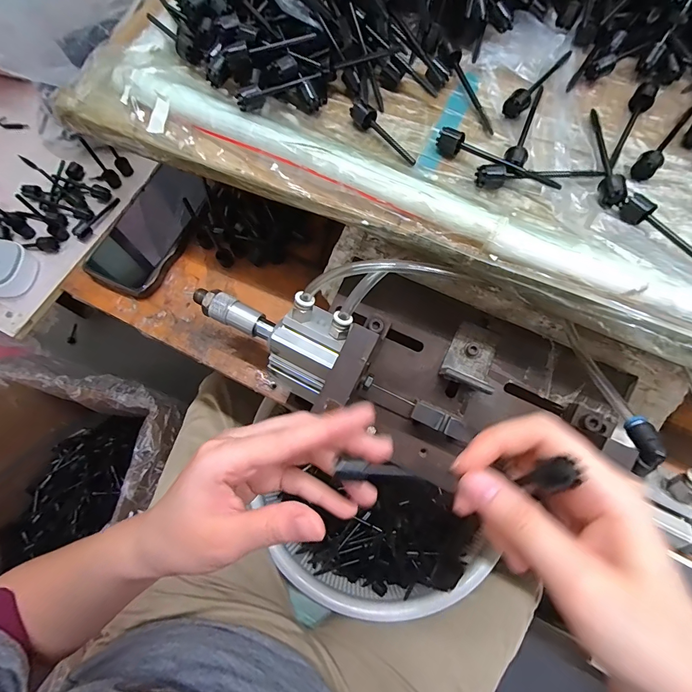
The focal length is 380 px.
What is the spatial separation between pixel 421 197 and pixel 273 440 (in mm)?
169

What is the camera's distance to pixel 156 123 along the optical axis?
10.93 inches

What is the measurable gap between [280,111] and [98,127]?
0.459 feet

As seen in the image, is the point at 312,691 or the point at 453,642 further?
the point at 453,642

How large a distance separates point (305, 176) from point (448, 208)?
0.323ft

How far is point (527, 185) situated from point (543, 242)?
0.061 meters

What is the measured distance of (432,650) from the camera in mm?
426

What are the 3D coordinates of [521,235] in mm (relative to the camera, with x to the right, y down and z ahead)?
(105, -66, 227)

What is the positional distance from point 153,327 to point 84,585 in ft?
0.741

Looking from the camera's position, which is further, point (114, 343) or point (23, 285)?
point (114, 343)

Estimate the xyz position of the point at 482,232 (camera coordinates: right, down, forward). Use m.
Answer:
(0.083, -0.069, 0.230)

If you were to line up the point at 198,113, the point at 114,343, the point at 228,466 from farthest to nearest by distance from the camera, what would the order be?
the point at 114,343 → the point at 198,113 → the point at 228,466

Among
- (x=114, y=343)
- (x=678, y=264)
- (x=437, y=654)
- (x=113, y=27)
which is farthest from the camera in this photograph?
(x=114, y=343)

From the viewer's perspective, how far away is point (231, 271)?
0.400 meters

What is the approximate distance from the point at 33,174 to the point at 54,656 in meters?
0.512

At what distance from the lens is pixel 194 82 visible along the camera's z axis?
0.286 metres

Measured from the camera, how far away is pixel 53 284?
39.9cm

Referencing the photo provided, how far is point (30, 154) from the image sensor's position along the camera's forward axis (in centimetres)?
45.8

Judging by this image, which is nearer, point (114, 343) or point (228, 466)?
point (228, 466)

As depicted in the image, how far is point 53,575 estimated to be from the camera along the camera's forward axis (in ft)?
0.822

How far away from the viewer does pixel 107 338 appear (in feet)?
3.924

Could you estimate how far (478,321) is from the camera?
313mm

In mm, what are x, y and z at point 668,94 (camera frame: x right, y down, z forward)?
(243, -190, 285)
